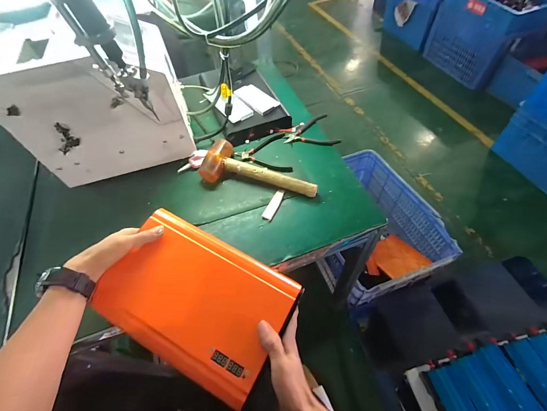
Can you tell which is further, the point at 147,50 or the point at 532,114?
the point at 532,114

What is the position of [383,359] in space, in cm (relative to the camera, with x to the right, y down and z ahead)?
(41.2, 57.5, 102.3)

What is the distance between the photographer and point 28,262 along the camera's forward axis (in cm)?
58.7

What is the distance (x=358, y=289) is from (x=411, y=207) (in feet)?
1.541

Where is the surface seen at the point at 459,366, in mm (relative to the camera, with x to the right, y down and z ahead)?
(443, 383, 652)

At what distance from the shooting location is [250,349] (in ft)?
1.289

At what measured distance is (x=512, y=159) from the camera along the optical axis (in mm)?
1536

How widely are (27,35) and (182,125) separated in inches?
14.13

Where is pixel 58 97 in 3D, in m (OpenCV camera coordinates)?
(-0.396, -0.200, 0.505)

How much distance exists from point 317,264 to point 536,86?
4.557ft

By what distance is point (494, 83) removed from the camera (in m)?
1.876

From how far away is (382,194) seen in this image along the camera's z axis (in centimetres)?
132.4

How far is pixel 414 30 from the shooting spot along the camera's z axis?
2.281 meters

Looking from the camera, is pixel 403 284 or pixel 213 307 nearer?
pixel 213 307

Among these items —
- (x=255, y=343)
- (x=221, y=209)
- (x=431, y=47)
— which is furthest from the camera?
(x=431, y=47)

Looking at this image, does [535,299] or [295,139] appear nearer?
[295,139]

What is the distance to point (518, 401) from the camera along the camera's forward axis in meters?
0.609

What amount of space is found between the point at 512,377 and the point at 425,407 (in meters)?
0.223

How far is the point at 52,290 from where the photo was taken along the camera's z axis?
1.224ft

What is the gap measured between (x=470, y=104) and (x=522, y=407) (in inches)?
78.84

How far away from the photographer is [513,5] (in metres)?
1.655

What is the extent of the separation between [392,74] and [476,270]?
1787 mm

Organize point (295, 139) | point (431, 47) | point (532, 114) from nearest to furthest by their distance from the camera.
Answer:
point (295, 139) < point (532, 114) < point (431, 47)
